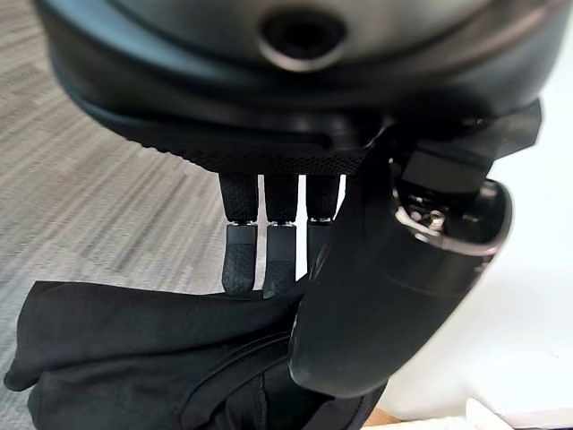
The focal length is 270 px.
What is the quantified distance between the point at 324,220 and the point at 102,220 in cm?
61.7

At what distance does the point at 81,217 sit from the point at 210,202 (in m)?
0.31

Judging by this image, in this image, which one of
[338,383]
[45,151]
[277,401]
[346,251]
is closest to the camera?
[346,251]

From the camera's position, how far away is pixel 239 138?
0.213 feet

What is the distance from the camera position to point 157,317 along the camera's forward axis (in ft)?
0.44

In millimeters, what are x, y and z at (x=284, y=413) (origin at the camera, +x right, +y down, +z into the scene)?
(-7, 82, 119)

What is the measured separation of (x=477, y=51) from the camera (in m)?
0.04

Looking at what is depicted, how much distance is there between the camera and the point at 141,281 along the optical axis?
22.47 inches

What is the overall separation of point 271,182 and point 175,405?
11.6 centimetres

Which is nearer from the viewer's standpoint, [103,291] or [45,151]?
[103,291]

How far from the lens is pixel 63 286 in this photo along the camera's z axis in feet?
0.52

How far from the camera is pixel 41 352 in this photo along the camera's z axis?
13.8cm

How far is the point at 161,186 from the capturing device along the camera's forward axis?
70.9 centimetres

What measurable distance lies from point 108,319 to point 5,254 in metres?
0.49

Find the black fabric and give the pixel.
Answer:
(125,357)

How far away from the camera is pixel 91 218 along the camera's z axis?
566 mm

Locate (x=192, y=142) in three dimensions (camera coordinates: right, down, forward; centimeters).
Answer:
(-2.6, -2.0, 6.7)

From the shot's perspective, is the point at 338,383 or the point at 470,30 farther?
the point at 338,383
